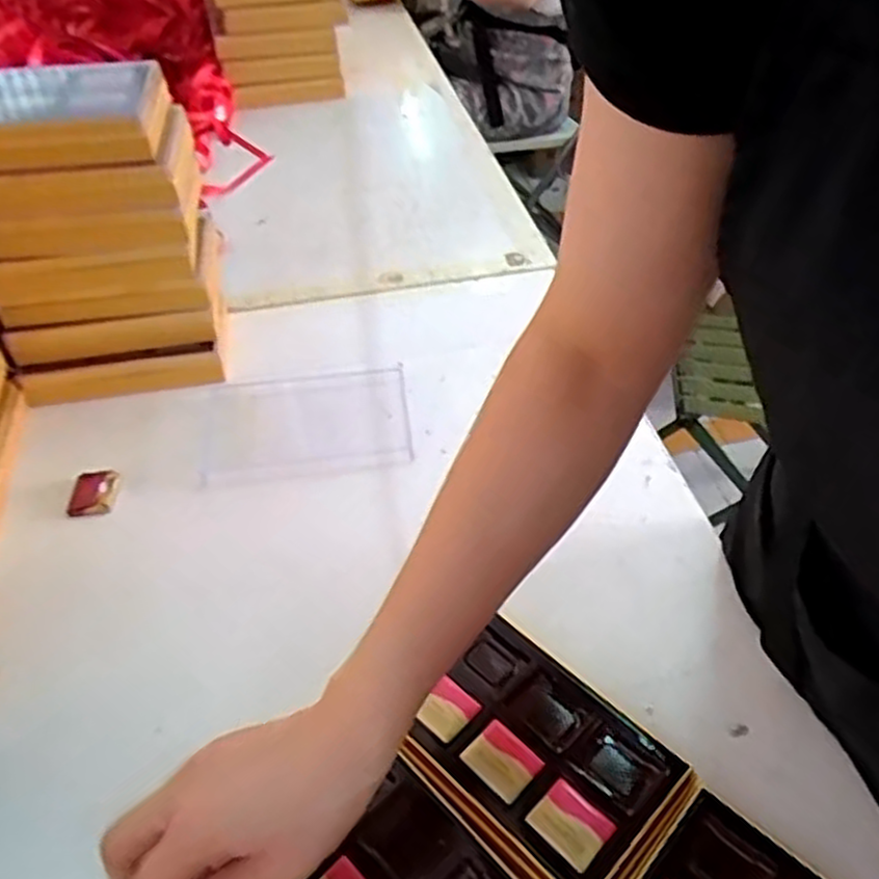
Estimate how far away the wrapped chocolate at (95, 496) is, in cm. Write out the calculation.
Opposite edges: (70, 493), (115, 493)
Real size: about 3.5 cm
Size in the image = 115 - 70 = 45 px
Focal length: about 790 px
Distance from the camera = focal length * real size / size in the image = 790 * 3.5 / 45 = 61.4 cm
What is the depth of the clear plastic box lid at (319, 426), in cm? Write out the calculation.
Opposite edges: (200, 438), (407, 415)
Real size: about 17.8 cm
Size in the image = sqrt((407 - 200)^2 + (438 - 415)^2) = 208 px
Distance from the camera = focal length * real size / size in the image = 790 * 17.8 / 208 = 67.6 cm
